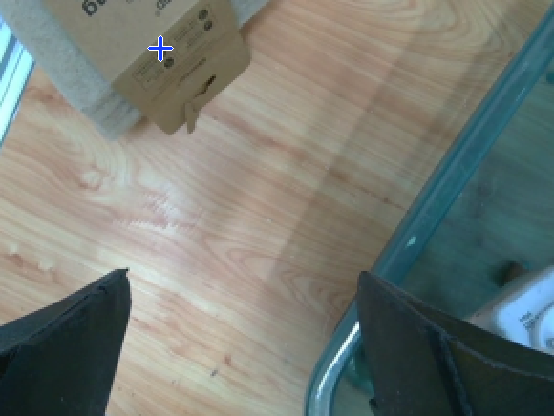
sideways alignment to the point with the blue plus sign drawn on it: left: 42 mm
